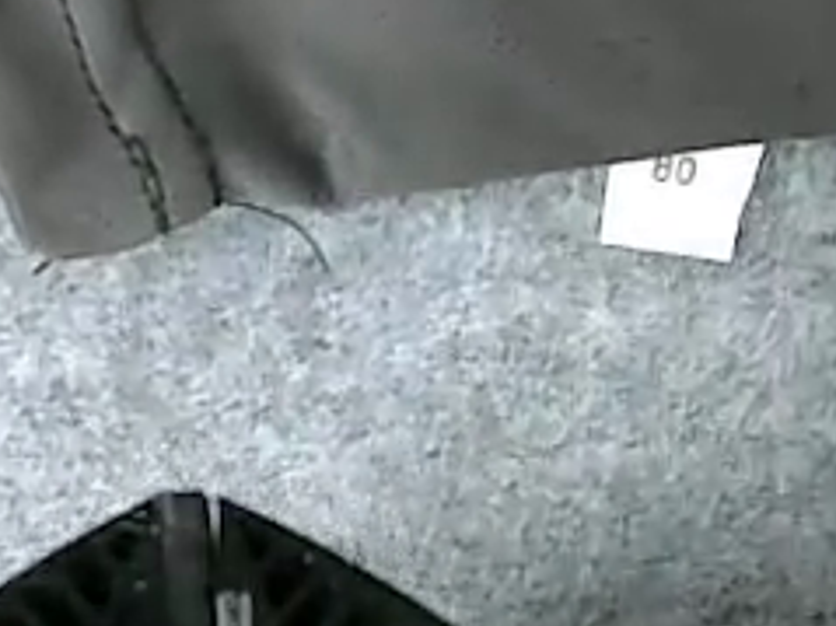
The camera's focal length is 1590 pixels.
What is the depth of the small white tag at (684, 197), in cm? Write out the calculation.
Physical span: about 1.6 cm
Edges: (603, 189), (745, 204)
Span in pixels = sqrt((745 - 603)^2 + (204 - 189)^2) = 143 px
Distance = focal length * physical span / span in pixels = 1590 * 1.6 / 143 = 17.8 cm
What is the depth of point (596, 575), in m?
0.202
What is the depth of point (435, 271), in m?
0.184
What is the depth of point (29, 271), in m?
0.184
